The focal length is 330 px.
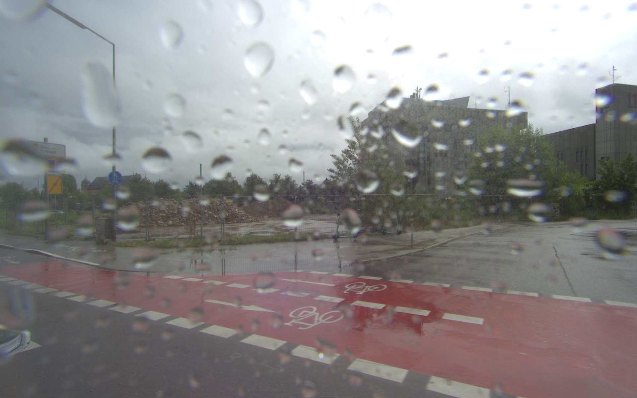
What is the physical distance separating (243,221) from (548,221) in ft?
83.7

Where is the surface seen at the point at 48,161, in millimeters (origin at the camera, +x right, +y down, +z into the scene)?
(-14290, -2236, 17248)

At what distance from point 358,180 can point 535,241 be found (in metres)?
8.91

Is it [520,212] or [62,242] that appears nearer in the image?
[62,242]

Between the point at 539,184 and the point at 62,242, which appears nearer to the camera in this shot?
the point at 62,242

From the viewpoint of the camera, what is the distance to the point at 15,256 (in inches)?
438

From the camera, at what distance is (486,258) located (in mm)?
9496

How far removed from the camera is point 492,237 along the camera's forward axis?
1523 cm

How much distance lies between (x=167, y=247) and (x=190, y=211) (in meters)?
16.6

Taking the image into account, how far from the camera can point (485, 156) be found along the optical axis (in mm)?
30866

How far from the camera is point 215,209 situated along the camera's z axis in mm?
30448

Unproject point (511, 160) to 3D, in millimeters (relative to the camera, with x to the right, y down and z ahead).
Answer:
(17793, -3948, 30028)

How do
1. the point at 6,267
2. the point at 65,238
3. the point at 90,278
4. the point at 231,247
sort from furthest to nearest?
the point at 65,238, the point at 231,247, the point at 6,267, the point at 90,278

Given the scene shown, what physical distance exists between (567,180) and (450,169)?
51.7m

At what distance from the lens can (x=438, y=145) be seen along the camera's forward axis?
77.0 metres

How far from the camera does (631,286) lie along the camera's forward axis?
5.93 metres

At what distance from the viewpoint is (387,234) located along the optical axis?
17.0m

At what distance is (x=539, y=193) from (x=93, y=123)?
111 ft

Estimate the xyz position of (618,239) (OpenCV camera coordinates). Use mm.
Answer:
(26785, 2927, 29112)

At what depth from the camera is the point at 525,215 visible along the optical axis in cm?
2591

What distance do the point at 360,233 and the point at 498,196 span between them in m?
18.2

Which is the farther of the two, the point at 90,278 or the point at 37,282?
the point at 90,278

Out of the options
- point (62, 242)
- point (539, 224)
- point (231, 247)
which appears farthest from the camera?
point (539, 224)
